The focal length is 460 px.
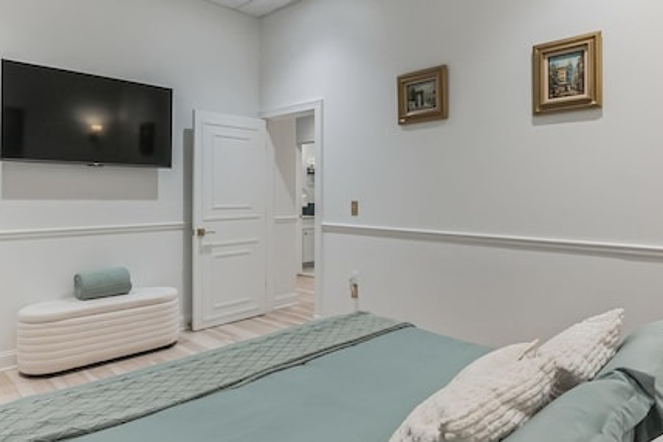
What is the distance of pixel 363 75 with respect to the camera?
3.72 m

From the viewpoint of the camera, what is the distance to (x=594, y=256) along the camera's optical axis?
2555mm

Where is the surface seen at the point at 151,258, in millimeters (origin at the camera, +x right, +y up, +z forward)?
(-1575, -316, 4141)

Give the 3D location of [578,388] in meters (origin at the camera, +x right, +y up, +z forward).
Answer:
(0.54, -0.36, 1.01)

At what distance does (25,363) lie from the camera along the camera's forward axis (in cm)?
328

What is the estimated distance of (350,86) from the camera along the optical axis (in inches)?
151

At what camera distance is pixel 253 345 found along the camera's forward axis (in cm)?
199

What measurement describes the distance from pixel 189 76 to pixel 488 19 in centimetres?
271

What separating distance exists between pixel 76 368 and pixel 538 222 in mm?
3308

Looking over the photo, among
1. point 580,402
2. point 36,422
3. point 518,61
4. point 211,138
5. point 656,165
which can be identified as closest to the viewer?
point 580,402

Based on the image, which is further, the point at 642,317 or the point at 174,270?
the point at 174,270

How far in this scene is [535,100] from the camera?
2.72 meters

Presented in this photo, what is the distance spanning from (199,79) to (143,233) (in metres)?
1.51

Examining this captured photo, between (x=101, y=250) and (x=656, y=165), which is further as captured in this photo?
(x=101, y=250)

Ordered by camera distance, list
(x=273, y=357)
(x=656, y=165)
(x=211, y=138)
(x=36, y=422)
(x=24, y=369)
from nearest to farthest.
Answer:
(x=36, y=422) < (x=273, y=357) < (x=656, y=165) < (x=24, y=369) < (x=211, y=138)

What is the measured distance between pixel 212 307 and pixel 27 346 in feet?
4.84

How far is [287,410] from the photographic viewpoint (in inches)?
57.2

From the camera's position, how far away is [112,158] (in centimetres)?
374

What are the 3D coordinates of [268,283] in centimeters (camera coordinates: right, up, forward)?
(-64, -63, 486)

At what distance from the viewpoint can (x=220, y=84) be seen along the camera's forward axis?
4478 mm

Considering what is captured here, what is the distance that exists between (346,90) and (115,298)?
8.11 feet

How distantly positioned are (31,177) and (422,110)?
2915 millimetres

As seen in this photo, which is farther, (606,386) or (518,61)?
(518,61)
